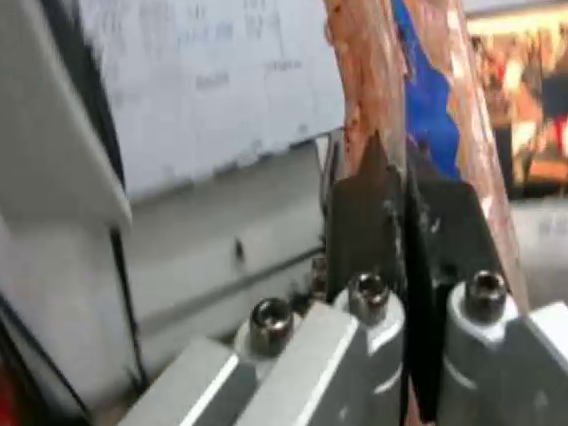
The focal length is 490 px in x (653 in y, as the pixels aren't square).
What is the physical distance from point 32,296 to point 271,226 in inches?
52.57

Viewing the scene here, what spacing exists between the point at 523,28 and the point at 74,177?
131.3 cm

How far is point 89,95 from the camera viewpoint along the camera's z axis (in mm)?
1486

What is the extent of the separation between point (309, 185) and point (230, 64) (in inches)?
32.37

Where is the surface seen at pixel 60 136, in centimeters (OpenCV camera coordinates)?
(-61.0, -16.2, 141.9)

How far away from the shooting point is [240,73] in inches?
114.18

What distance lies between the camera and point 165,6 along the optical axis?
2.636m

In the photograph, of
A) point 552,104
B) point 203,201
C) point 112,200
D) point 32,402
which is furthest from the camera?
point 203,201

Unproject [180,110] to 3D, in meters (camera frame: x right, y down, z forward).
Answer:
(-0.558, -0.426, 2.735)

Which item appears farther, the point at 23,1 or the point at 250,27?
the point at 250,27

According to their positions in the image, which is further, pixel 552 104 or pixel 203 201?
pixel 203 201

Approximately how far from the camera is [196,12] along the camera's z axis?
106.85 inches

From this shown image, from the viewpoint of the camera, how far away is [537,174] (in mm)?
1236

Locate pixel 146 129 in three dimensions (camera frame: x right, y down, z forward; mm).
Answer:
(-715, -336, 2658)

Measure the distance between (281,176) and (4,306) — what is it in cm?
156.5

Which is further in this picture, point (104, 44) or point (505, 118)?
point (104, 44)

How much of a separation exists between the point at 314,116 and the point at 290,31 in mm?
433

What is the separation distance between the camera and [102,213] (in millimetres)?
1563

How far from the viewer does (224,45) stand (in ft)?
9.234

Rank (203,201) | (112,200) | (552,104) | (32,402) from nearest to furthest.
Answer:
(552,104)
(112,200)
(32,402)
(203,201)

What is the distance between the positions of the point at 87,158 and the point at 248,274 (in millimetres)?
1820

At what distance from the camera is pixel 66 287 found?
2.702 m

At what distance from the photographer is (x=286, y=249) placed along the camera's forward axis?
10.814 feet
